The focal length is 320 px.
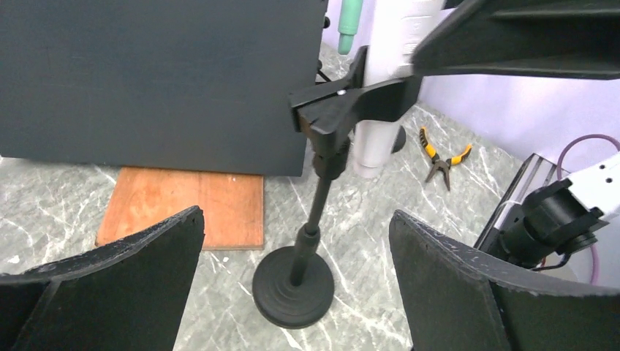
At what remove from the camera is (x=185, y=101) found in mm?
426

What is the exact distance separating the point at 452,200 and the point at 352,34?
34.0cm

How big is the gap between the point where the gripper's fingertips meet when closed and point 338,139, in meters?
0.057

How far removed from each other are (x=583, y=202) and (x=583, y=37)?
36.7cm

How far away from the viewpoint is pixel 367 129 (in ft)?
0.741

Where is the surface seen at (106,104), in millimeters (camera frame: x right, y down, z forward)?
(-273, -98, 421)

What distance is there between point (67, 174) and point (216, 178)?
22.6cm

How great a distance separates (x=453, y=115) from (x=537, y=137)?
17.9 cm

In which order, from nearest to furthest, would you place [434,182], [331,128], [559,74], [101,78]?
[559,74], [331,128], [101,78], [434,182]

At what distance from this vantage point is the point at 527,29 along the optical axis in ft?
0.409

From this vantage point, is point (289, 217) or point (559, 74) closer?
point (559, 74)

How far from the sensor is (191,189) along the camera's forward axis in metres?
0.484

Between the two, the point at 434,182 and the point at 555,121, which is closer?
the point at 434,182

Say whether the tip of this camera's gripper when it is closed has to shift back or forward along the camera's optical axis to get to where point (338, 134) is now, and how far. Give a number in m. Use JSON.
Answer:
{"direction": "forward", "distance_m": 0.030}

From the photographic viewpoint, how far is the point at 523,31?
0.125m

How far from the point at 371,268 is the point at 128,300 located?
1.353ft

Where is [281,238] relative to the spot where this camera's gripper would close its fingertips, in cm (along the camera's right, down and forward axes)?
(-3.6, 7.3, 32.2)

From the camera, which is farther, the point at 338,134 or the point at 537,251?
the point at 537,251

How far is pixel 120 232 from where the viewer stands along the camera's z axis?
0.423 meters

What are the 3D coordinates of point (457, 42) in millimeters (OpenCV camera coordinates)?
(63, -57, 132)

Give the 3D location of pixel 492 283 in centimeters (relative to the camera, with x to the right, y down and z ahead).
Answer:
(4.0, 2.3, 6.8)

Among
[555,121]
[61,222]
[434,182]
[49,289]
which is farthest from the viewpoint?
[555,121]

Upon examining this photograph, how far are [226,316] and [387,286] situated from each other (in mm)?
223

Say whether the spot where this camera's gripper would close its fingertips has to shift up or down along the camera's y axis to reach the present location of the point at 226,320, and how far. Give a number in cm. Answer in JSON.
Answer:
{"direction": "down", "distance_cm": 15.9}

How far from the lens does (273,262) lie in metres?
0.427

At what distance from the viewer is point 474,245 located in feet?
1.712

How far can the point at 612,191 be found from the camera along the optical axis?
0.374m
